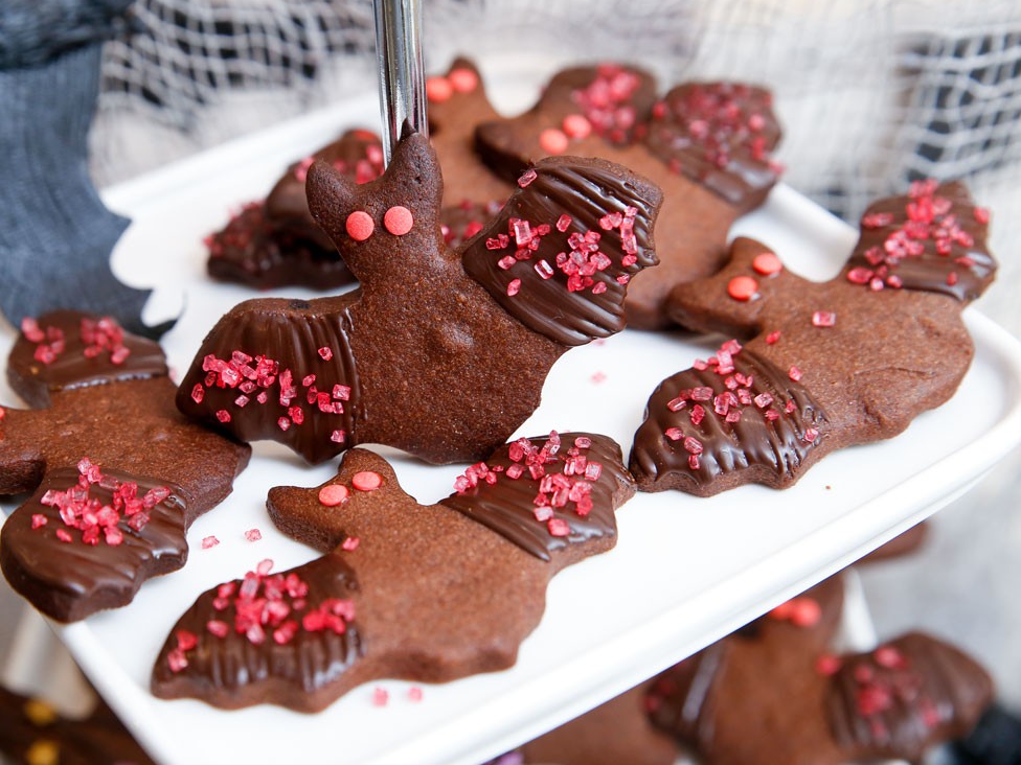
[request] Please report the distance between the lens and the chocolate cookie at (429, 311). In mm, please. Digits only.
[reply] 342
[request] Is the bat-shaped cookie at (400, 577) less than 700 mm out from the lens?
[reply] Yes
[request] Tell me the distance between the cookie wing at (568, 247) and the bat-shaped cookie at (400, 577). In mm, please. Digits only.
[reply] 67
[request] From this vantage point, how far off is the black bat wing at (44, 193) in mm? Digits only.
[reply] 409
